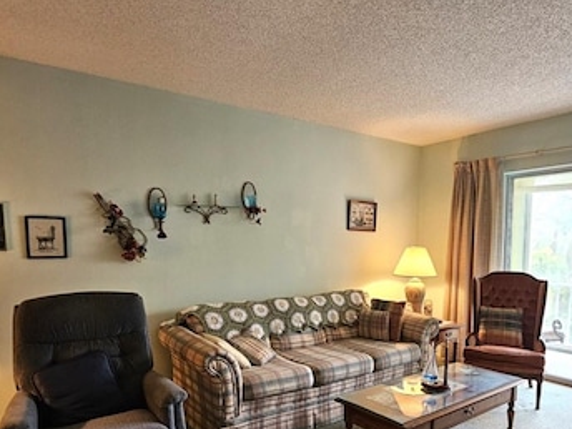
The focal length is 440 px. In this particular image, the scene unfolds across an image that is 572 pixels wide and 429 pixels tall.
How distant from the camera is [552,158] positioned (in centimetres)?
400

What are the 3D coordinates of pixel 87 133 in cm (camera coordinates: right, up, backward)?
(-137, 53, -338)

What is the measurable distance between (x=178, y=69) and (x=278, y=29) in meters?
0.93

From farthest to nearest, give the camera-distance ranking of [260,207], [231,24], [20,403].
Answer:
[260,207] > [231,24] > [20,403]

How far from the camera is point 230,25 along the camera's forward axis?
2618 mm

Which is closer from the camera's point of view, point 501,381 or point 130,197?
point 501,381

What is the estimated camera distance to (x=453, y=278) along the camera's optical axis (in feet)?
15.2

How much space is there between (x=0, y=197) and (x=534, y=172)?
14.5 ft

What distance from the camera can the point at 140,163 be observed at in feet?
11.7

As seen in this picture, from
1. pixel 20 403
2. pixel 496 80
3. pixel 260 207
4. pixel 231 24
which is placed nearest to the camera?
pixel 20 403

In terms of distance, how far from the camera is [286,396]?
2897 mm

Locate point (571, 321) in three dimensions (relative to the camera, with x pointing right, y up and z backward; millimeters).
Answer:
(3461, -1298, -4835)

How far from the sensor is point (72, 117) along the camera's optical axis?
11.0ft

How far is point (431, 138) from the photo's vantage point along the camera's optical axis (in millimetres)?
4984

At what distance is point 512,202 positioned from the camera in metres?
4.46

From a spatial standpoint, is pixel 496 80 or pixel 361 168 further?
pixel 361 168

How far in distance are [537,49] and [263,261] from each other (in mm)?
2652

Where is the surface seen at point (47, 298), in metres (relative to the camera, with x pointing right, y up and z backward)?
(-1.32, -0.50, -2.59)

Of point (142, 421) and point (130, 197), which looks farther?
point (130, 197)

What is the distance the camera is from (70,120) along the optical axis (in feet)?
10.9

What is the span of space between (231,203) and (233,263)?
522mm

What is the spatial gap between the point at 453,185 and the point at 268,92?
2.40m

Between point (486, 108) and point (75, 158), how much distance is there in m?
3.30
